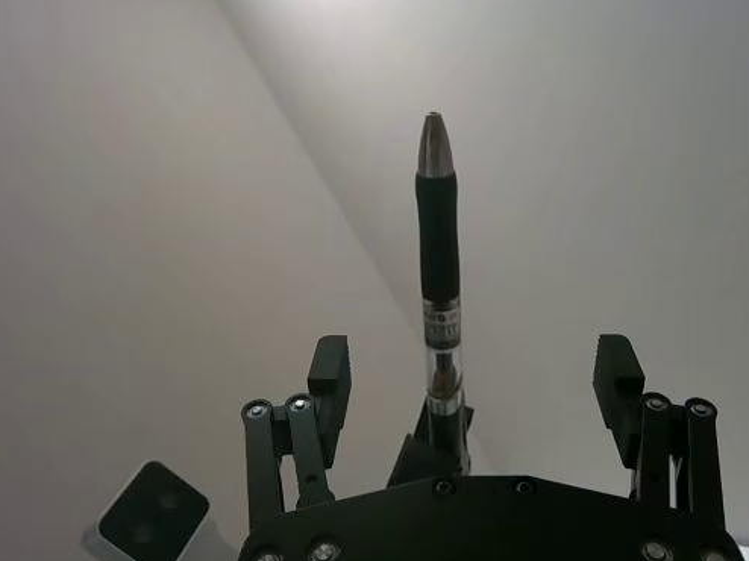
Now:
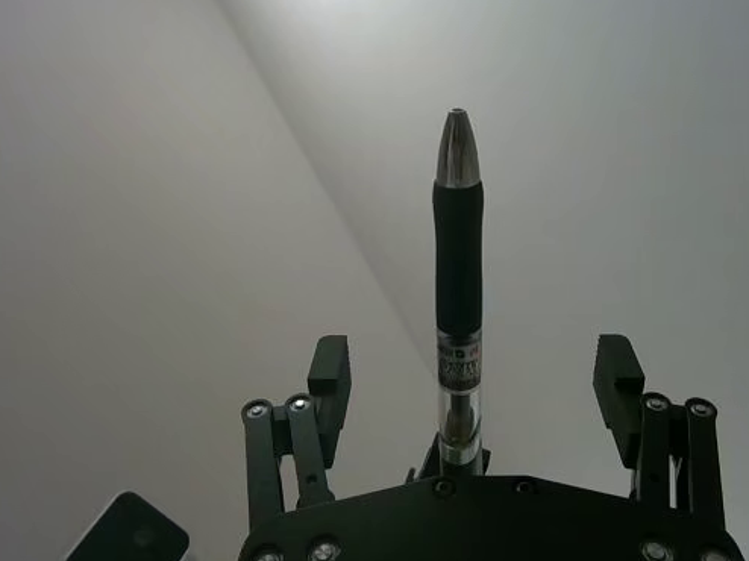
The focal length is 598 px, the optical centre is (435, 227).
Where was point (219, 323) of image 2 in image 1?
[226, 318]
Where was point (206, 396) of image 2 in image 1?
[216, 388]
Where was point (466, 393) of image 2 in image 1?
[448, 352]
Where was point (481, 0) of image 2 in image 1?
[473, 4]
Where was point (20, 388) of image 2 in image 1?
[39, 381]
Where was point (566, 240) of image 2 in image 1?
[558, 232]
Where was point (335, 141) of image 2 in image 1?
[336, 142]
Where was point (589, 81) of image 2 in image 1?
[576, 80]
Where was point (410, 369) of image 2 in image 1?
[412, 361]
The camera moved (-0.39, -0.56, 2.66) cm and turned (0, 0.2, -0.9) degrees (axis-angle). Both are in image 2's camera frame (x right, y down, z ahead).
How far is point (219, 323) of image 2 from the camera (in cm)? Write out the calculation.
Same point in image 1: (226, 318)
Lens distortion: small
Without the rotation = (226, 318) rotated by (0, -0.2, 0.9) degrees = (222, 315)
Disparity in y = 315 - 323 = -8 px, too small to triangulate
Estimated depth ≈ 71.1 cm
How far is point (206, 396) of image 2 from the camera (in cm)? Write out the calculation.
Same point in image 1: (216, 388)
Lens distortion: small
Without the rotation = (216, 388) rotated by (0, -0.2, 0.9) degrees = (211, 385)
Disparity in y = 385 - 396 = -11 px
Pixels from centre = 385 - 227 = 158 px
Depth = (focal length · move down - pixels from centre · move ahead) / disparity = (598 · (-0.56) - 158 · 2.66) / (-11) = (-334.88 - 420.28) / (-11) = -755.16 / (-11) = 68.7 cm
